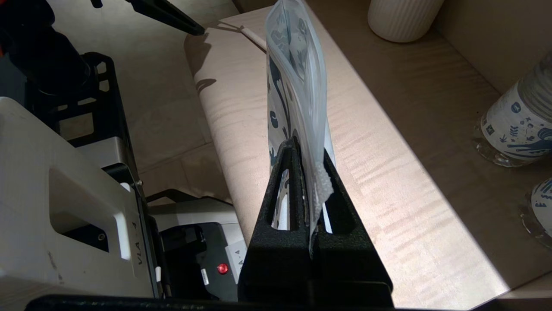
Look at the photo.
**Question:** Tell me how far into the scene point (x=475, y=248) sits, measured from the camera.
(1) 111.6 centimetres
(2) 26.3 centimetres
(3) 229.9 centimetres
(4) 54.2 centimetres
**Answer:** 2

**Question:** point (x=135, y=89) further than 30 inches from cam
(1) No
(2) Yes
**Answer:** 2

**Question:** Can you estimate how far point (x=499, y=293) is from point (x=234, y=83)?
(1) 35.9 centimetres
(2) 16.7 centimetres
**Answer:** 1

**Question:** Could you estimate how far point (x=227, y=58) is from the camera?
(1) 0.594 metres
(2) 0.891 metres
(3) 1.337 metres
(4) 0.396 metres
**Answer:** 4

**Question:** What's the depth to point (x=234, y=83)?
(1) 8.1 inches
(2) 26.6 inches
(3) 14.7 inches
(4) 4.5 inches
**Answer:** 3

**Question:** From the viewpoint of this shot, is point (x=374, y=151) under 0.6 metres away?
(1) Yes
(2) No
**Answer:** 1

